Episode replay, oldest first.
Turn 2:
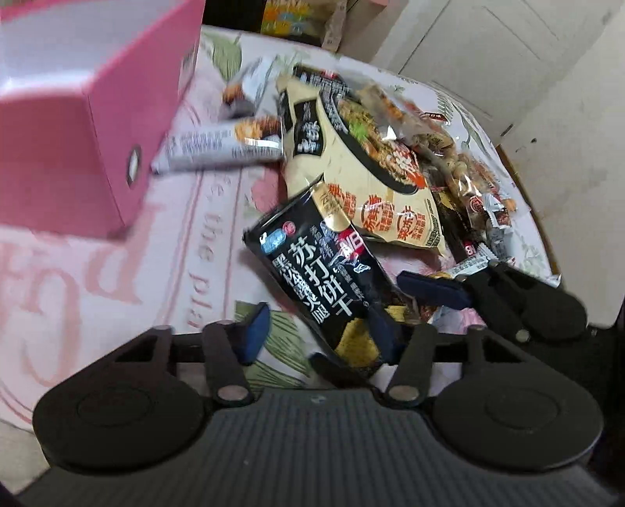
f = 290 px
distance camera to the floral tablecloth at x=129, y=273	144 mm.
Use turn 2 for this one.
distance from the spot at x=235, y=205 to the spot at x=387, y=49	1222 mm.
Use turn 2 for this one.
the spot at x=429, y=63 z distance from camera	1082 mm.
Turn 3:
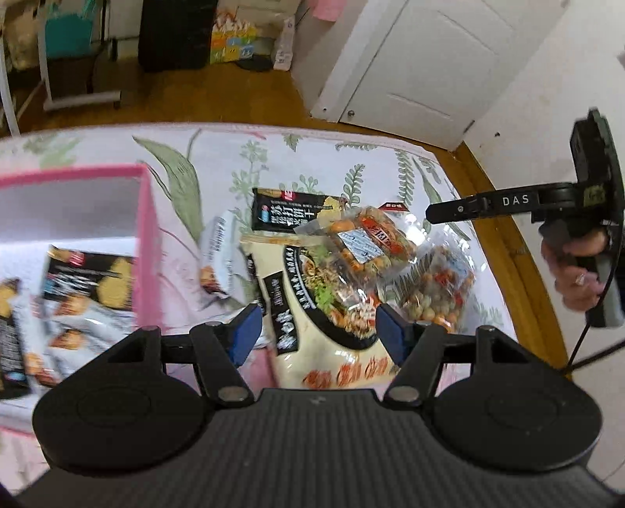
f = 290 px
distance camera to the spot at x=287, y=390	61 mm.
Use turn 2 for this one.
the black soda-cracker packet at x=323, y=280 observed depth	153 mm.
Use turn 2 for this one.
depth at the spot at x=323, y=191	154 mm.
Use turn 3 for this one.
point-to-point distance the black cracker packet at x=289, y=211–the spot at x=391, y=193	186 mm.
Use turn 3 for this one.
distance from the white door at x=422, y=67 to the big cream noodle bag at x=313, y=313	1317 mm.
